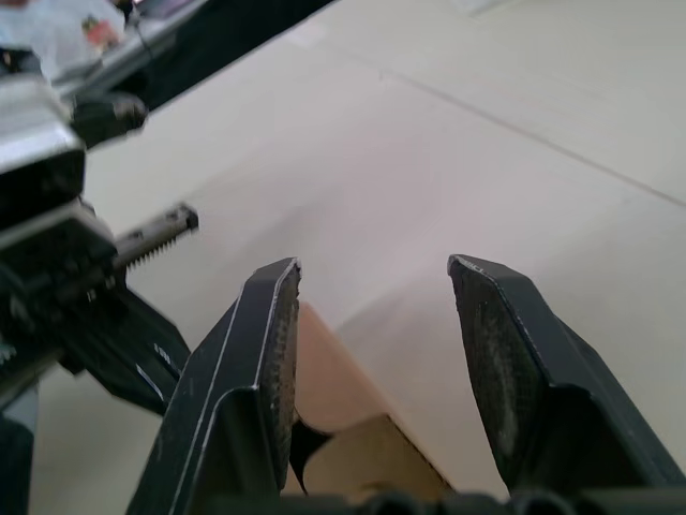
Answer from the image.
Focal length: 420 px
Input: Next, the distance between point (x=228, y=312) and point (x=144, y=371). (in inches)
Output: Somewhere around 3.1 in.
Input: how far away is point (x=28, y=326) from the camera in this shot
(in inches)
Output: Around 5.9 in.
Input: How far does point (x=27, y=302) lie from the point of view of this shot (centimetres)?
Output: The camera is 14.1 cm from point (x=27, y=302).
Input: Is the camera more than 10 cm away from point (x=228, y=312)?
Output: no
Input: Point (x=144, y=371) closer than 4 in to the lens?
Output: no
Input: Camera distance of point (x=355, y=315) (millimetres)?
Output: Somewhere near 223 mm.
